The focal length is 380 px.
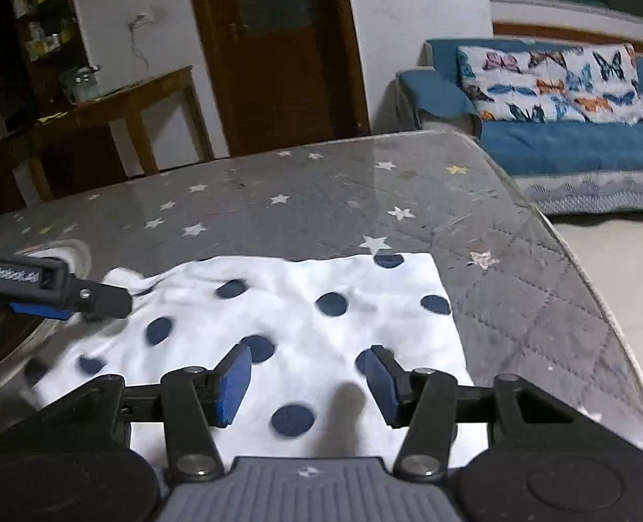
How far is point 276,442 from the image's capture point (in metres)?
0.156

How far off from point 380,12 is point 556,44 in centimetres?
100.0

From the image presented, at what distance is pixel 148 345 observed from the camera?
202 millimetres

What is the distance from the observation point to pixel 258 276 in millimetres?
241

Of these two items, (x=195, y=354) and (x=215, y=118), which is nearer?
(x=195, y=354)

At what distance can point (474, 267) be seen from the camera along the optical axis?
0.878ft

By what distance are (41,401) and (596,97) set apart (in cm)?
228.6

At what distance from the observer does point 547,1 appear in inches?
70.68

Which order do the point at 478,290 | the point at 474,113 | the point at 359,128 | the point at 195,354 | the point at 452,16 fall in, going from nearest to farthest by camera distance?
the point at 195,354, the point at 478,290, the point at 474,113, the point at 452,16, the point at 359,128

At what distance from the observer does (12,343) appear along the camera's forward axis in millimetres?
279

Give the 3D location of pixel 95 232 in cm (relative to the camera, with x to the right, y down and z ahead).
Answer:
(-29.8, -3.7, 44.1)

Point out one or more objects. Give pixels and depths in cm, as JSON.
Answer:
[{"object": "grey star-quilted table", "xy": [360, 208], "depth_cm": 36.7}, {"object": "wooden side table", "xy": [128, 111], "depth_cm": 137.9}]

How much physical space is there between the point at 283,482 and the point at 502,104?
1.859 meters

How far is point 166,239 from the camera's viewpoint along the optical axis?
38.5 cm

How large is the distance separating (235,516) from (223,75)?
7.690 feet

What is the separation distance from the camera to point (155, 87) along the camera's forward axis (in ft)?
5.084

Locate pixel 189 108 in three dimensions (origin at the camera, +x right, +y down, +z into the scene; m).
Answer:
(-0.796, -0.935, 2.106)
